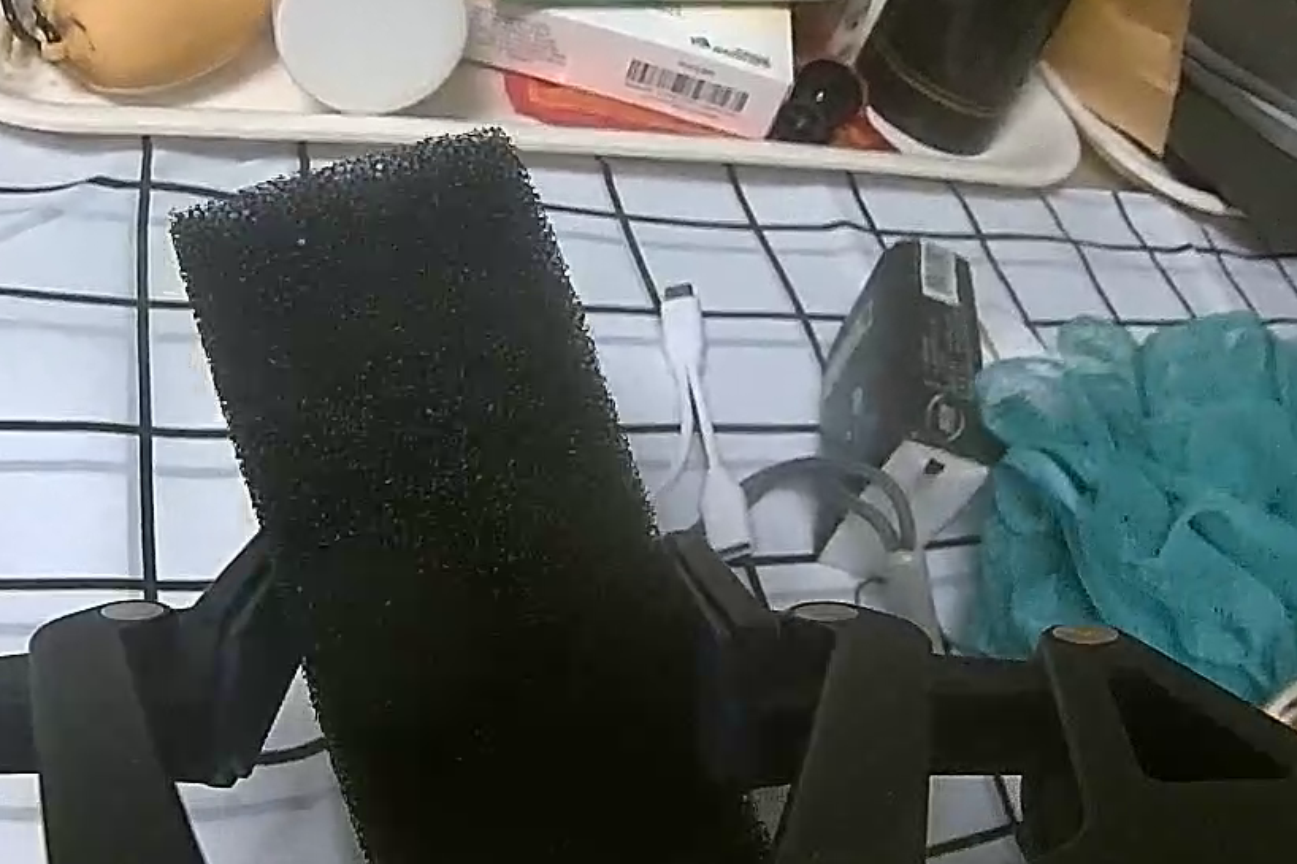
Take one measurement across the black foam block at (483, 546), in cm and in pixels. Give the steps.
Physical span ≈ 3.7 cm
Endpoints: (304, 602), (644, 496)
Apparent span = √((644 - 304)² + (602 - 496)²) = 356 px
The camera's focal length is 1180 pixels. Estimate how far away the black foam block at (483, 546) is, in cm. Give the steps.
Distance = focal length · physical span / apparent span = 1180 · 3.7 / 356 = 12.3 cm
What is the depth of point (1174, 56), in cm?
42.0
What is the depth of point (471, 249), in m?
0.13
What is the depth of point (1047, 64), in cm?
47.2
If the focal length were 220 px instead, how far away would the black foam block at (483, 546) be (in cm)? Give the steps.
Distance = focal length · physical span / apparent span = 220 · 3.7 / 356 = 2.3 cm
